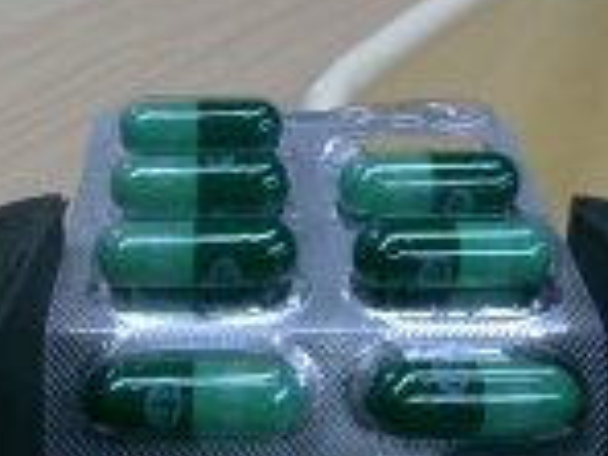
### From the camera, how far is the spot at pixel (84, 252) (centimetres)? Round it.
9

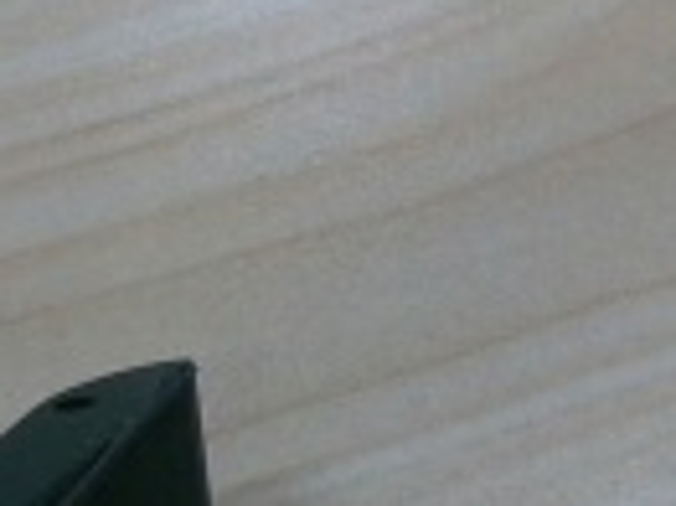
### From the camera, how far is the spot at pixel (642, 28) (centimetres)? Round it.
13

